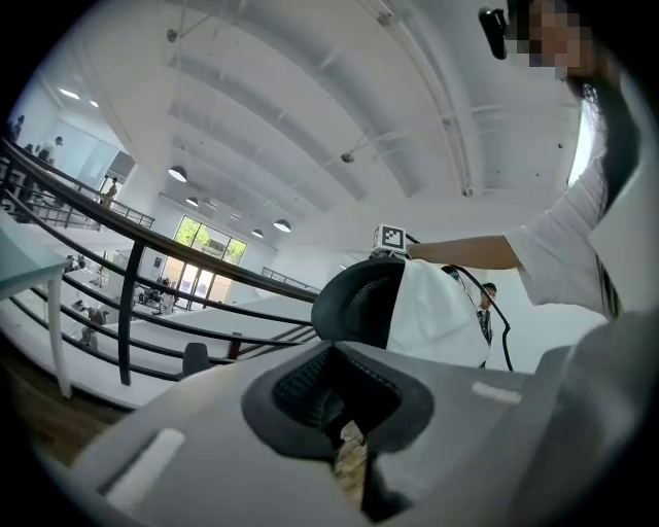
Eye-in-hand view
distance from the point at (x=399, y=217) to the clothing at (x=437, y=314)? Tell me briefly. Around 3.2 m, point to point.
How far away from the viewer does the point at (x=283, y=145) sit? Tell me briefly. About 2.7 m.
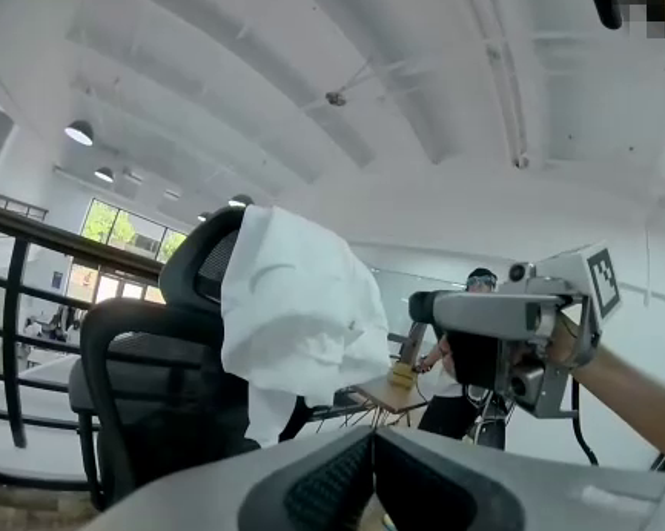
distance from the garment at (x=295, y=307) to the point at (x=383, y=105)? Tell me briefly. Around 3.1 m, point to point.
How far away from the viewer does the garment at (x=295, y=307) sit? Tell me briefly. About 0.2 m.
